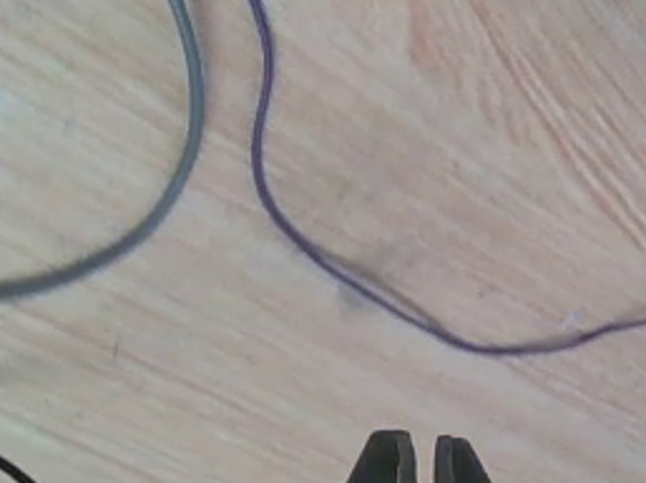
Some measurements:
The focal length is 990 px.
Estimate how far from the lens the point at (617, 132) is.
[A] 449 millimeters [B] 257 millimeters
B
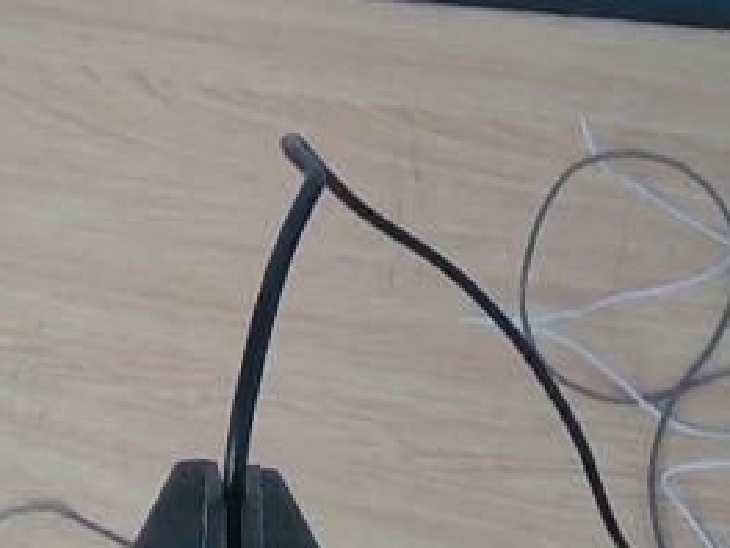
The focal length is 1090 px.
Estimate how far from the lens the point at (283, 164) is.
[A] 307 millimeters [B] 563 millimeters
B
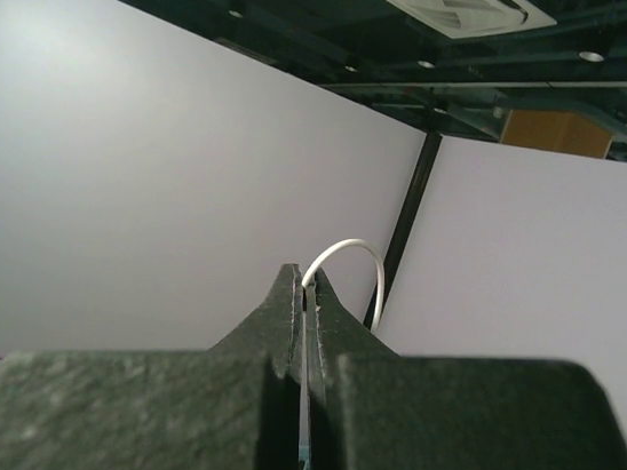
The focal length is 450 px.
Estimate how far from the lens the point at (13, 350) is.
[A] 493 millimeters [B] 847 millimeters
B
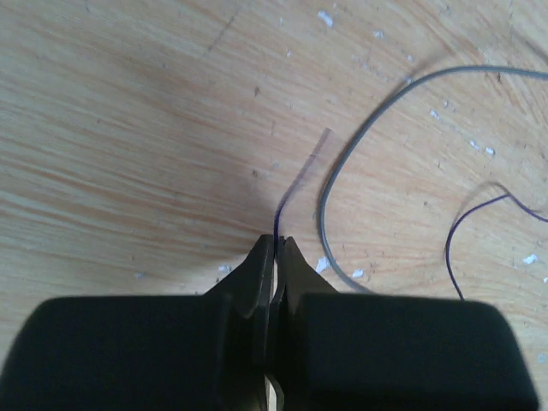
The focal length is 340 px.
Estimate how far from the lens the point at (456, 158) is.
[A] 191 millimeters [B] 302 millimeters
A
